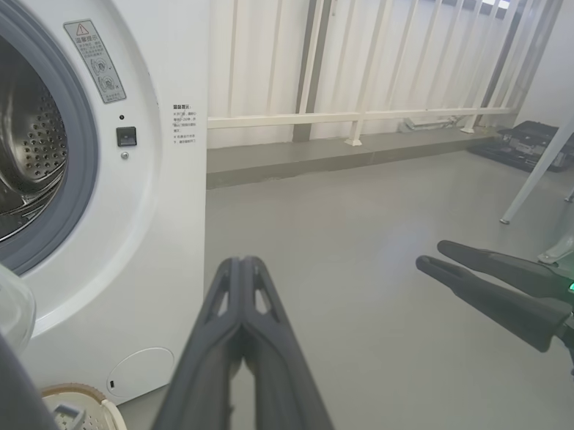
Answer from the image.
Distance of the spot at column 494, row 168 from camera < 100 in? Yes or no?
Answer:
Yes.
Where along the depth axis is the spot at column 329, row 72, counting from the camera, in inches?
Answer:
59.3 in.
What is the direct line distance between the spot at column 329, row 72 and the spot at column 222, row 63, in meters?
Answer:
0.458 m.
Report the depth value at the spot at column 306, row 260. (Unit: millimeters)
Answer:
1043 mm.
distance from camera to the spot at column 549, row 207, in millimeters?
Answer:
1597 mm.
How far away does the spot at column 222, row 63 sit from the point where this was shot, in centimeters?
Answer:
130.7 cm.
